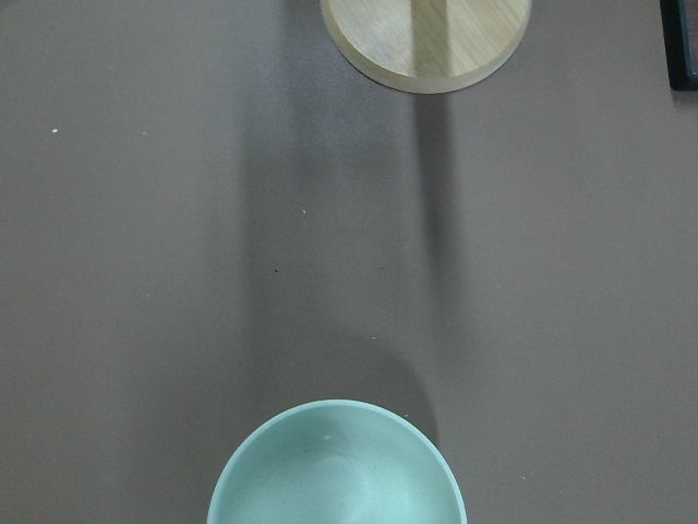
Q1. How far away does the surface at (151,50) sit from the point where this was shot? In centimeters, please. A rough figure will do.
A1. 36

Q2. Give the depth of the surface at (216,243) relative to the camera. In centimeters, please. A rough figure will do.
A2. 34

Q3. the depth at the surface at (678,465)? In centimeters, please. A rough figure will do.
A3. 32

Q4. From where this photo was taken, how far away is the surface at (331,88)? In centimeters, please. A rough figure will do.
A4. 36

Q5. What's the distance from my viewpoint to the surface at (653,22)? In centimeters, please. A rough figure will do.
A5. 37

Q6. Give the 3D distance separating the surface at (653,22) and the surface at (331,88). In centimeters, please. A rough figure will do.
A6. 24

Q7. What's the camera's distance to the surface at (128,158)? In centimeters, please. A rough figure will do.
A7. 35

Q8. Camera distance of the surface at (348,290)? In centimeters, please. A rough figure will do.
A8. 34

